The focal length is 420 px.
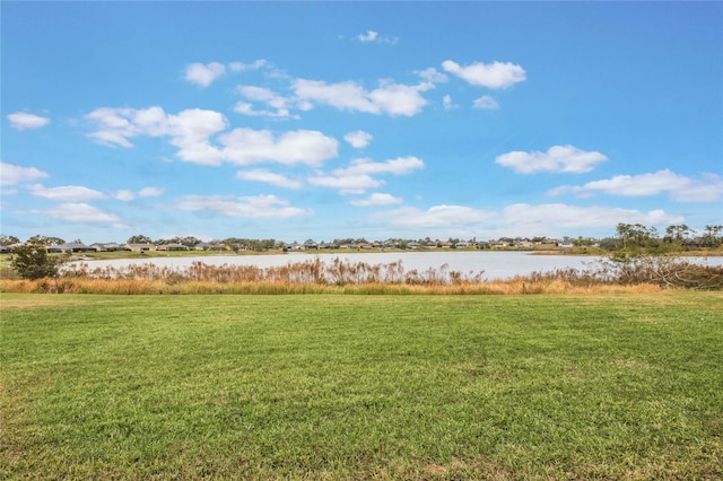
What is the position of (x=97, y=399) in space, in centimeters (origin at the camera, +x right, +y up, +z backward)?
(-235, -141, -375)

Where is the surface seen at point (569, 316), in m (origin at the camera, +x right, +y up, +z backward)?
(3.80, -1.39, -7.68)

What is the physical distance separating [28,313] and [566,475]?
918cm

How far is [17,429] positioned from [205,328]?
3.56 m

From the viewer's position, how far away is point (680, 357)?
16.6 ft

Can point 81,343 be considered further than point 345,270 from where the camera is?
No

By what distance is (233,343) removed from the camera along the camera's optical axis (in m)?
5.70

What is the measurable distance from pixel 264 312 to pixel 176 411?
4764 mm

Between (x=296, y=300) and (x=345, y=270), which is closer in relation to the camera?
(x=296, y=300)

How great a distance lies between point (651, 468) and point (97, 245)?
84963 mm

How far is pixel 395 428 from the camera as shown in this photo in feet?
10.5

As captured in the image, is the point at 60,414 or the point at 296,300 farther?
the point at 296,300

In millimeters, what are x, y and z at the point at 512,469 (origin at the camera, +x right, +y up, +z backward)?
(962, -1459, -2686)

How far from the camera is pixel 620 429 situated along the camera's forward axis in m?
3.19

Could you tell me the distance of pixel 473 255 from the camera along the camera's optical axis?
4694cm

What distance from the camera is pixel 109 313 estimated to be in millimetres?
8109

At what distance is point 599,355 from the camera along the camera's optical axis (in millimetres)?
5176

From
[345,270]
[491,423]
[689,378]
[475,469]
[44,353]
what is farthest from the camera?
[345,270]

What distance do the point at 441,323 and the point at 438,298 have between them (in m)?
3.78

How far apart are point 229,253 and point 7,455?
64.2 metres

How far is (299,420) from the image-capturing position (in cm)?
334

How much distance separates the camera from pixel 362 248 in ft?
257

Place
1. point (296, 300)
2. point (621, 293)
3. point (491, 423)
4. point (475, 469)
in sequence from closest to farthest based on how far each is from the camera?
point (475, 469)
point (491, 423)
point (296, 300)
point (621, 293)
